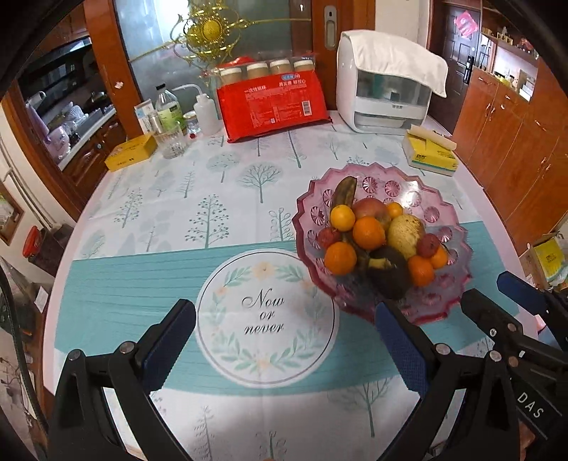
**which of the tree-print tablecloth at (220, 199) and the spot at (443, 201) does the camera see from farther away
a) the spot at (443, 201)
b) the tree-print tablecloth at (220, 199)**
b) the tree-print tablecloth at (220, 199)

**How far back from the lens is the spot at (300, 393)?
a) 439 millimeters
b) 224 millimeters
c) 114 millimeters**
b) 224 millimeters

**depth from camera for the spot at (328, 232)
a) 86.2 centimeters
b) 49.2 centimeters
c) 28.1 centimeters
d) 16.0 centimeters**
c) 28.1 centimeters

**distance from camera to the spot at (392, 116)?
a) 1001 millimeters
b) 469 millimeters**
b) 469 millimeters

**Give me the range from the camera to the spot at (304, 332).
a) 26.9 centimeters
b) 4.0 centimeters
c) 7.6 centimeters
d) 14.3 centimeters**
a) 26.9 centimeters

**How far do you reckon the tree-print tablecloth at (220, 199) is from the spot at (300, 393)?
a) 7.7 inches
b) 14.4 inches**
b) 14.4 inches

